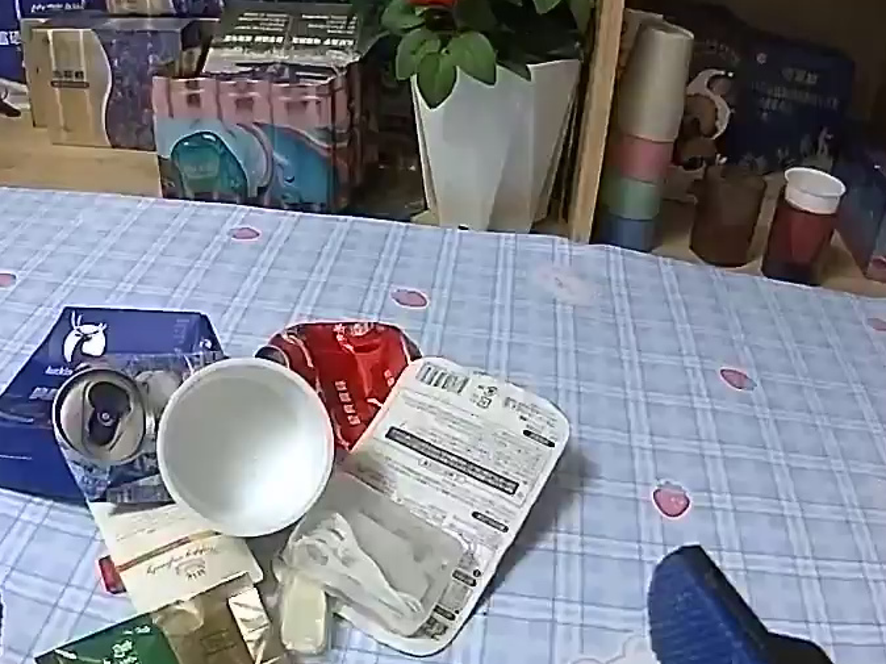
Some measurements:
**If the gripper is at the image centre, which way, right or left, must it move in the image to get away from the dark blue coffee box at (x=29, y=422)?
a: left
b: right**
b

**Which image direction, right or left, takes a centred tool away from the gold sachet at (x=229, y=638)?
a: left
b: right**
b

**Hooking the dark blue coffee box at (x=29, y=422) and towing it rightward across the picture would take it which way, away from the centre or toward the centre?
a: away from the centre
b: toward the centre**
b

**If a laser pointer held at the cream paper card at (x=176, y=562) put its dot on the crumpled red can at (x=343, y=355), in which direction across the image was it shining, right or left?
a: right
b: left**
a

